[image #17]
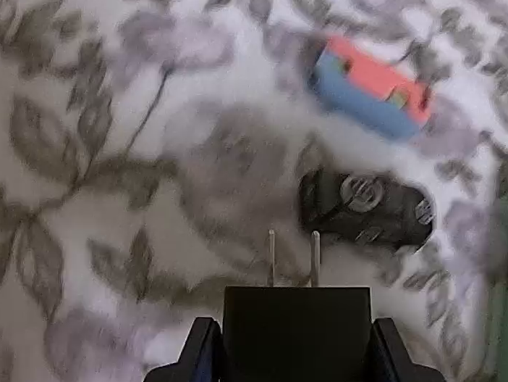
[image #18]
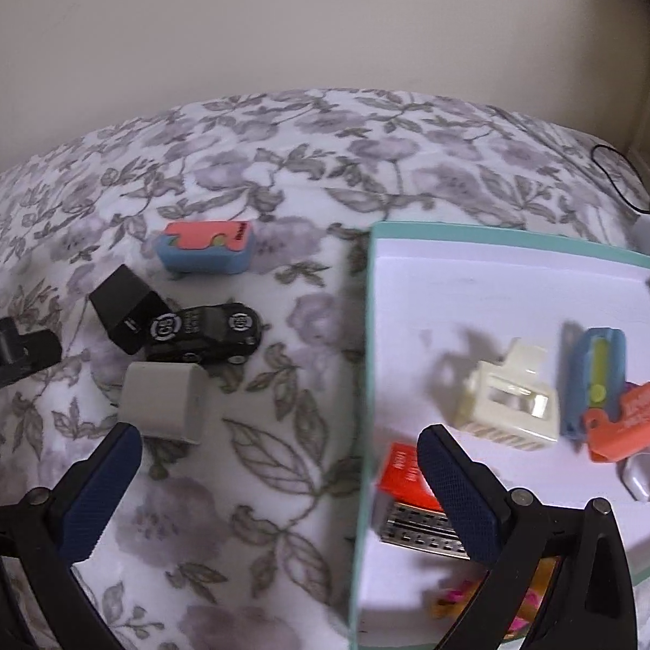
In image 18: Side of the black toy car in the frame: left.
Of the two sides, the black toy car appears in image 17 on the right.
